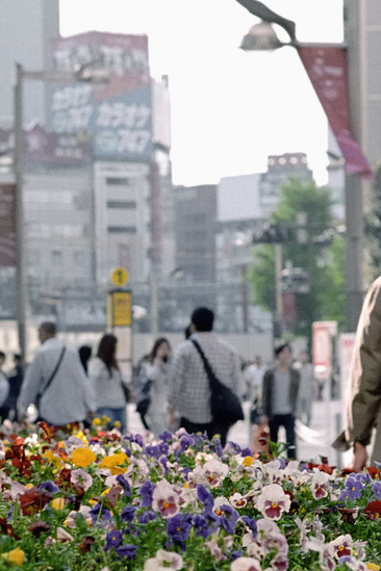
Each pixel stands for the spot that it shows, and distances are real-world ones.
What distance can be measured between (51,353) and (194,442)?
667 centimetres

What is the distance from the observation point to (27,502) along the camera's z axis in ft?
14.8

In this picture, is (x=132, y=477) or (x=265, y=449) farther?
(x=265, y=449)

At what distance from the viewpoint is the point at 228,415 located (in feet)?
39.2

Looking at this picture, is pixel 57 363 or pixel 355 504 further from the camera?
pixel 57 363

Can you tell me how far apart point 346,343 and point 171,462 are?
22.2 ft

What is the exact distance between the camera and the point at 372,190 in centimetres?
7704

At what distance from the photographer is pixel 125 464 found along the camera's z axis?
5.71 m

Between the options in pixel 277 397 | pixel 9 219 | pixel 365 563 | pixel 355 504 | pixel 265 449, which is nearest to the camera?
pixel 365 563

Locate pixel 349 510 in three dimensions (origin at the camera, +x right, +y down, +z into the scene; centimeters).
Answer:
(50, 71, 497)

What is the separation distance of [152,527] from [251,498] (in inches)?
27.5

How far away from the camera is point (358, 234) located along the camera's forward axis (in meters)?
12.7

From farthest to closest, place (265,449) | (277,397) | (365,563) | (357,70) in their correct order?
(277,397) > (357,70) > (265,449) > (365,563)

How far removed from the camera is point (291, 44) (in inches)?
499

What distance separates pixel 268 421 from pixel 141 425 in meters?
17.0

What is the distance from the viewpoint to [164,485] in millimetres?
4164

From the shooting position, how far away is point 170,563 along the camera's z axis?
3.59m

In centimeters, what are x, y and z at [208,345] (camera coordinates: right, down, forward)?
(14, 47, 1206)

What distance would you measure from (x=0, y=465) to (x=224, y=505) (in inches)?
84.2

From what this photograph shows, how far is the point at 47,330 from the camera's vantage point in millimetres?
14680

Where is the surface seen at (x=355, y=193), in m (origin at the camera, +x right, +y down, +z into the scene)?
(1.35, -0.75, 12.84)

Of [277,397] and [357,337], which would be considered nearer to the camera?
[357,337]

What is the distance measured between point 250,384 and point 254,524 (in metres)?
36.6
